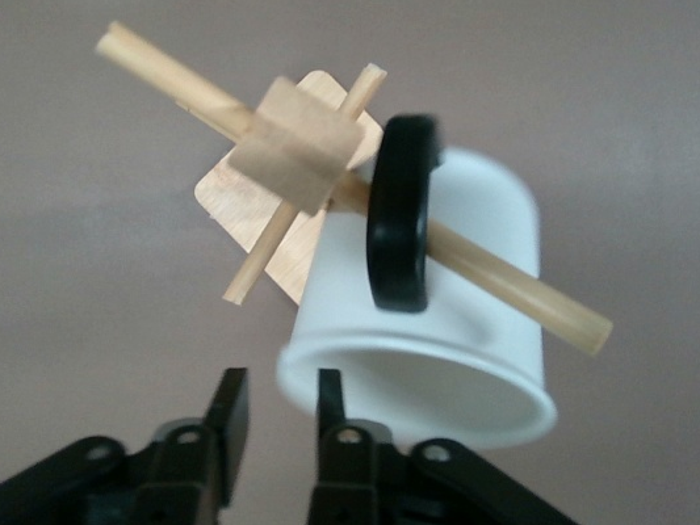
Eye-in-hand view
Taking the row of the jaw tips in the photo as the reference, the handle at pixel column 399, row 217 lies above it.
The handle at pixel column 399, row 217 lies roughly 7.9 centimeters from the fingertips.
